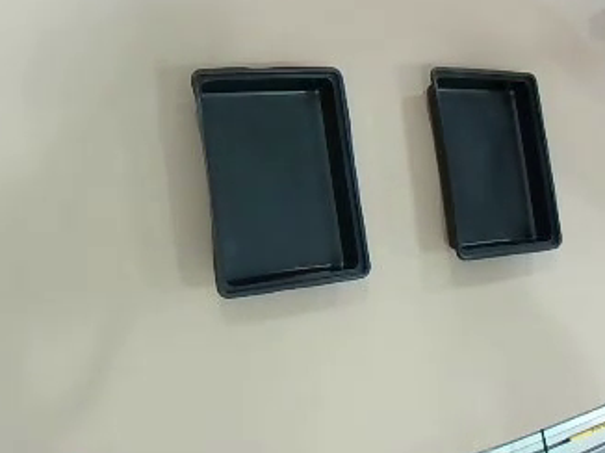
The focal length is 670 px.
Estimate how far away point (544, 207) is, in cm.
67.2
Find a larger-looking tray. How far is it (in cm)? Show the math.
Location: (275, 182)
Edges: (263, 68), (295, 289)
Span in pixels = sqrt((295 - 263)^2 + (289 - 68)^2) = 223 px
True span ≈ 19.1 cm
Distance = focal length * true span / span in pixels = 670 * 19.1 / 223 = 57.4 cm
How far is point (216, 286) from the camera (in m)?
0.533
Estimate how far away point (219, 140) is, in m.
0.568
